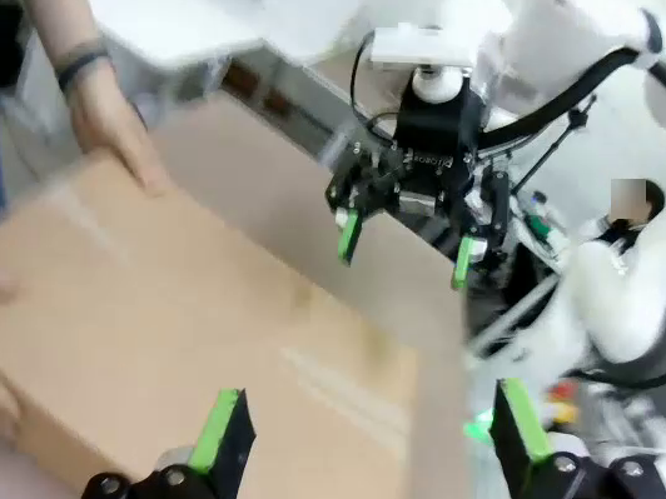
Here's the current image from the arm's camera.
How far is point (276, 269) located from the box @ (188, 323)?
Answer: ~115 mm.
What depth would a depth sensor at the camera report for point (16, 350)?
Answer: ~216 mm.
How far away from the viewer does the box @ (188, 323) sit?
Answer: ~309 mm.
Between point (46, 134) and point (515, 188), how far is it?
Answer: ~2110 mm.
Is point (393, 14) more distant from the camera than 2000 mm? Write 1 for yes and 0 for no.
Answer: 1
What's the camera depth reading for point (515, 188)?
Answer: ~2004 mm.
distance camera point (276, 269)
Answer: ~406 mm.
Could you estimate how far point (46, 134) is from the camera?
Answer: ~1616 mm.
